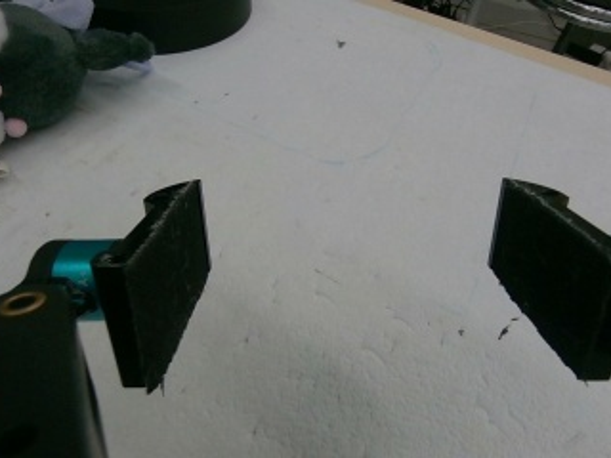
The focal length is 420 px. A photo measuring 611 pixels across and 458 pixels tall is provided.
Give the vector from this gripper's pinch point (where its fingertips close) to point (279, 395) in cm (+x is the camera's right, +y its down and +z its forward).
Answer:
(-2.1, 5.3, 3.5)

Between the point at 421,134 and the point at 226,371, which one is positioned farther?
the point at 421,134

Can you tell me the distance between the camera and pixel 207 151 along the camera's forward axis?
0.224 metres

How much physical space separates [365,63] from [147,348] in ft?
0.879

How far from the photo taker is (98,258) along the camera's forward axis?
0.077 metres

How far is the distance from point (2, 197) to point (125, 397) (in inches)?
4.68

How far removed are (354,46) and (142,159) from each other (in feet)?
0.600

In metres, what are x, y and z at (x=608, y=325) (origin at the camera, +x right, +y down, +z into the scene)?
(0.055, 0.018, 0.073)

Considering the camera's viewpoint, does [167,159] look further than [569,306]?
Yes

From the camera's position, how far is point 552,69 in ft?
1.023

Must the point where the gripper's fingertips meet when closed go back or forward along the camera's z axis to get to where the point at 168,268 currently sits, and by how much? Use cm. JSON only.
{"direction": "back", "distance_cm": 2.3}

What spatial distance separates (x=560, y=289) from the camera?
84mm

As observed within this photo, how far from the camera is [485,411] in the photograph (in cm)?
14.8

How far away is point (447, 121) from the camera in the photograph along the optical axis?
25.9 centimetres

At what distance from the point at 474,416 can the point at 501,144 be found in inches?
6.59

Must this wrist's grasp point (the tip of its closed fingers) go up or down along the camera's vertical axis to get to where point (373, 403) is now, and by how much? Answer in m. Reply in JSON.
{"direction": "down", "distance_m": 0.056}

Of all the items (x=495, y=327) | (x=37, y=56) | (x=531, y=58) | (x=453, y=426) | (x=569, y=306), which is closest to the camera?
(x=569, y=306)

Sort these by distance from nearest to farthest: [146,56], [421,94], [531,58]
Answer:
[146,56] → [421,94] → [531,58]

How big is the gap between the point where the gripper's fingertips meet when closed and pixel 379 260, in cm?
7.8

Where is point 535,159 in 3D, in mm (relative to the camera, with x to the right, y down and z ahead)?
(136, -41, 241)

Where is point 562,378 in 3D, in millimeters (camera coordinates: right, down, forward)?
(100, 58, 157)

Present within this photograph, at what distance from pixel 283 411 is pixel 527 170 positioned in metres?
0.189

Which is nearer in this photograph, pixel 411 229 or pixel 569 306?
pixel 569 306

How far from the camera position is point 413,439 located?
0.140m

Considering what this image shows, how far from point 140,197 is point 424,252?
0.451 feet

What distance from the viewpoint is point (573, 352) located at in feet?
0.263

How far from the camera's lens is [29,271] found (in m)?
0.082
